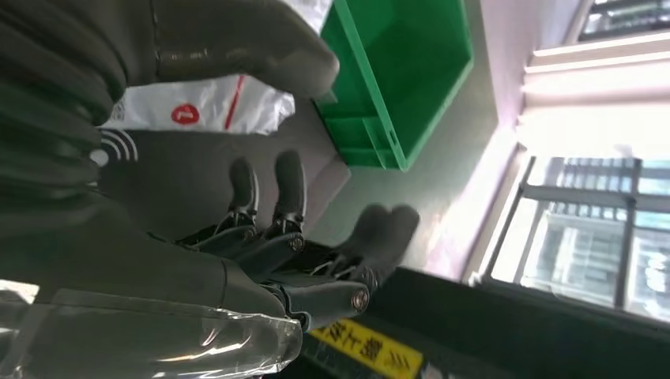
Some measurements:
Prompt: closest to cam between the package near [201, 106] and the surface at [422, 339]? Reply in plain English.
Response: The surface at [422, 339], by the look of it.

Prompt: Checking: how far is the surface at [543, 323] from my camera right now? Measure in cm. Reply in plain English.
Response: 19 cm from the camera.

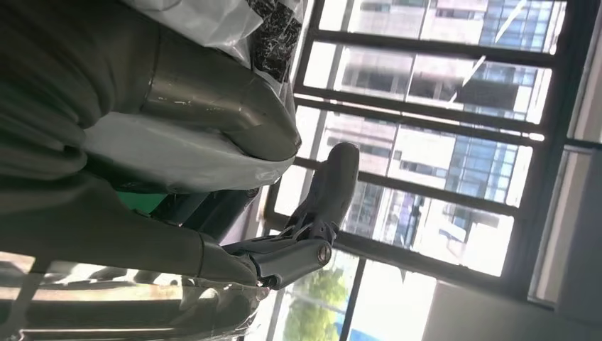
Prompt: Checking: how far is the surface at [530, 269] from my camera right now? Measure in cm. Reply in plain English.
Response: 237 cm from the camera.

